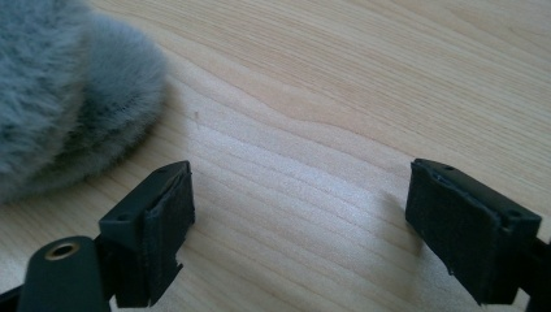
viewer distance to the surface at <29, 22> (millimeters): 78
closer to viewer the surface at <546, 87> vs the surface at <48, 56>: surface at <48, 56>
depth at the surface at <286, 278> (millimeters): 94
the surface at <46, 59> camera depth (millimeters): 78
